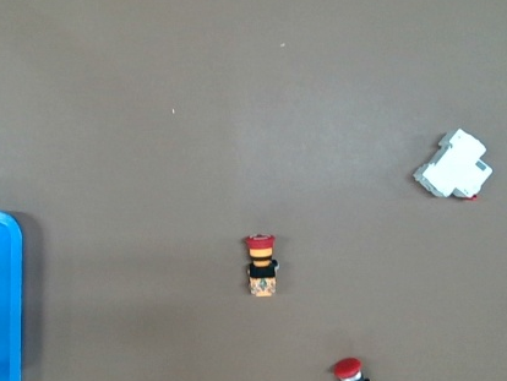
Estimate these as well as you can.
what sideways direction should the small white plastic block at pixel (x=457, y=172) move in to be centred in the image horizontally?
Left

Is the small white plastic block at pixel (x=457, y=172) narrow enough to fit in the gripper, which opens to 110mm?
Yes

